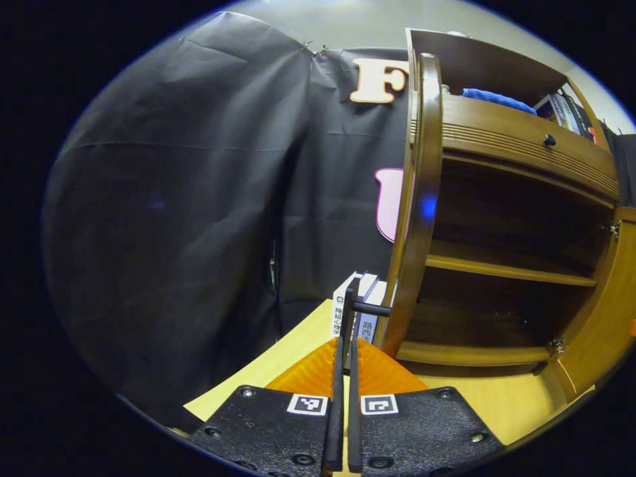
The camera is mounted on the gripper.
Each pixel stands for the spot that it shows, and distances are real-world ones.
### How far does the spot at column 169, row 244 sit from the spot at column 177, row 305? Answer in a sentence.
The segment joining the spot at column 177, row 305 and the spot at column 169, row 244 has a length of 0.164 metres.

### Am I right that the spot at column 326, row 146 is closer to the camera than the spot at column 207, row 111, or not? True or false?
False

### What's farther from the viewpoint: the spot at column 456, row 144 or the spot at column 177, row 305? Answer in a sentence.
Between the spot at column 456, row 144 and the spot at column 177, row 305, the object deeper in the scene is the spot at column 177, row 305.

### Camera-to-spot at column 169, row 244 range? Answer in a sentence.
Relative to the camera, the spot at column 169, row 244 sits at a depth of 0.371 metres.

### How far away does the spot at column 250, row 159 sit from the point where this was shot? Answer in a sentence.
In this image, the depth of the spot at column 250, row 159 is roughly 0.471 metres.

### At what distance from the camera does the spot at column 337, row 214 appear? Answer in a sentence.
The depth of the spot at column 337, row 214 is 0.706 metres.

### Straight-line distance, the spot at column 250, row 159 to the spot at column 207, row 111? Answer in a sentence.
The distance separating the spot at column 250, row 159 and the spot at column 207, row 111 is roughly 0.189 metres.

